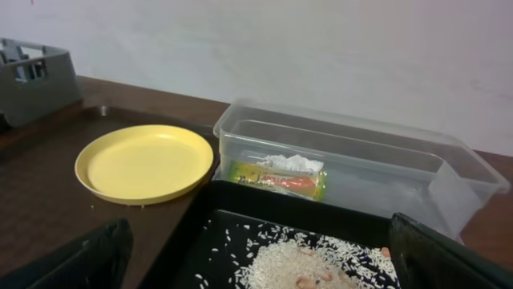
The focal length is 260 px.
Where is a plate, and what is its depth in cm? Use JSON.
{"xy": [145, 164], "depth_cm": 38.7}
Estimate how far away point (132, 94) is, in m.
0.620
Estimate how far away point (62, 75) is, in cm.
52.0
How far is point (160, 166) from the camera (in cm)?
38.6
